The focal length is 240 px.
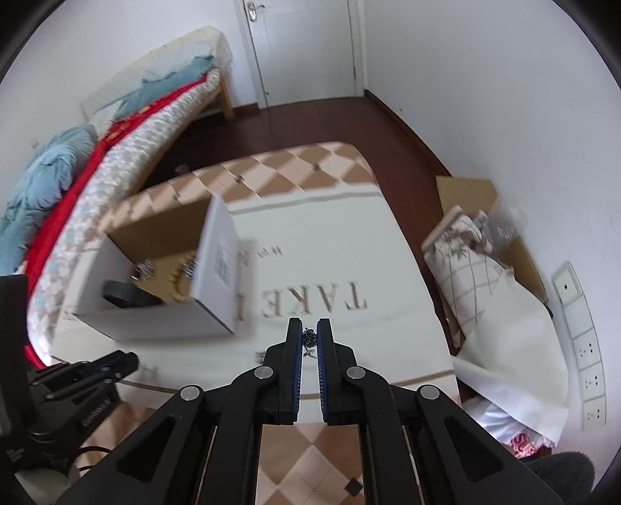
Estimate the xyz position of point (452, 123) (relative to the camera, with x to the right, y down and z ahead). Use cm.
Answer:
(59.7, -58.3, 73.1)

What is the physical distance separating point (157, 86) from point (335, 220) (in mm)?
1926

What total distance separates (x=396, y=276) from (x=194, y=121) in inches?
93.08

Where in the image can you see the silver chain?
(309,336)

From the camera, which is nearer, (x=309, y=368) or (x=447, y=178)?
(x=309, y=368)

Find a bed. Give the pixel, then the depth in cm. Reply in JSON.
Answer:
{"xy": [128, 155], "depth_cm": 57.9}

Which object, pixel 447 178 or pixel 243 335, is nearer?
pixel 243 335

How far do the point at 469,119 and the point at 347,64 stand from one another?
57.31 inches

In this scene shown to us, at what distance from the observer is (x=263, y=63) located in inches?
55.99

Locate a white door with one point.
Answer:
[302,49]

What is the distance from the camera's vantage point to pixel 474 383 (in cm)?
38.0

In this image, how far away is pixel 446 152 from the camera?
862mm

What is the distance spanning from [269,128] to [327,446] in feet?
5.767

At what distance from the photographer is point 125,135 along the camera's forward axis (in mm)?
654

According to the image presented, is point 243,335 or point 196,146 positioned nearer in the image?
point 243,335

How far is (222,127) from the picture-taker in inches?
65.39

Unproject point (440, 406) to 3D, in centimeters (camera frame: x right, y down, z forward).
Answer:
(3.7, 4.0, 5.1)

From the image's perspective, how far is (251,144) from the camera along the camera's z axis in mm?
1372

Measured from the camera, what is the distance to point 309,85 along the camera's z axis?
1.650m

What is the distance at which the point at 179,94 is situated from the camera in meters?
0.948

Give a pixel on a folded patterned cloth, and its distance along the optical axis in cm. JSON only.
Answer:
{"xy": [476, 272], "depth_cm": 46.6}
